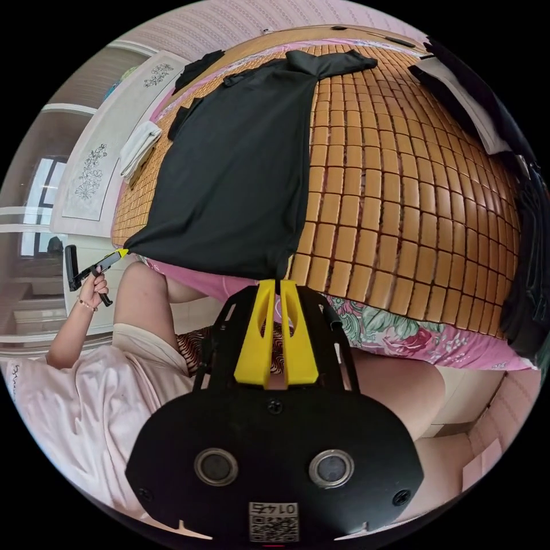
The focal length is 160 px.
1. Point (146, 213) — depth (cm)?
39.2 centimetres
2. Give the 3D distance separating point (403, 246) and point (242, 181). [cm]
23.9 centimetres
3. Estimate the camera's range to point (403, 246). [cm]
14.0 centimetres
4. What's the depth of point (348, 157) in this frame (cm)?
15.8 centimetres
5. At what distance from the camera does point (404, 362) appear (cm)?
15.7 centimetres
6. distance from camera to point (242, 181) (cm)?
22.1 centimetres
